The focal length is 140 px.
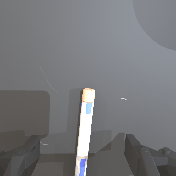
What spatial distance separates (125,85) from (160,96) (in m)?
0.03

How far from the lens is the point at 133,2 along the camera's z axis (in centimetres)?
11.4

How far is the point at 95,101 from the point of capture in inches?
5.06

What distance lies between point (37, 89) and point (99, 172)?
0.10m

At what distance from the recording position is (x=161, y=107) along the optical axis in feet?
0.43

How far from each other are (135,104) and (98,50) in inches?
2.31

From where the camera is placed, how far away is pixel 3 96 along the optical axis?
0.12 metres

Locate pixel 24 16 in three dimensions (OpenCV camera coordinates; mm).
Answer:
(-50, -56, 114)

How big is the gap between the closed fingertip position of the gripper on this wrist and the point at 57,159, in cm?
3.5

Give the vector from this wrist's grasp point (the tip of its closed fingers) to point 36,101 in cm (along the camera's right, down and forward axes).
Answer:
(-4.1, -3.7, 0.3)

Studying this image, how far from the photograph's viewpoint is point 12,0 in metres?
0.11

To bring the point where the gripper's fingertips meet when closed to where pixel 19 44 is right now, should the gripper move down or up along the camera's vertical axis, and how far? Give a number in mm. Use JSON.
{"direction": "up", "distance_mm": 84}

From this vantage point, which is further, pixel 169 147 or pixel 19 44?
pixel 169 147

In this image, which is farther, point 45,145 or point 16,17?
point 45,145

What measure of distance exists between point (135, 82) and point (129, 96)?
14mm

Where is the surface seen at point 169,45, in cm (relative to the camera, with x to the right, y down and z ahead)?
(6.9, -3.5, 12.1)

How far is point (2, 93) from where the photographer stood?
12.5 cm

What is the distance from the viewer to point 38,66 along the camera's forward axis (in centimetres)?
12.1

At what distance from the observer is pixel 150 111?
0.432ft

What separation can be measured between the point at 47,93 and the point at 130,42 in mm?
82

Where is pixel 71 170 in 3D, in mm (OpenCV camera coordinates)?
(-16, 81, 141)

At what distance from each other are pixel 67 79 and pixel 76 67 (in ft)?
0.04

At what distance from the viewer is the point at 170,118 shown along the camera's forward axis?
134 millimetres

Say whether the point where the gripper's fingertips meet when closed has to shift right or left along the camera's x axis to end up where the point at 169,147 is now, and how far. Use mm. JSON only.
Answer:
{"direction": "right", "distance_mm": 83}
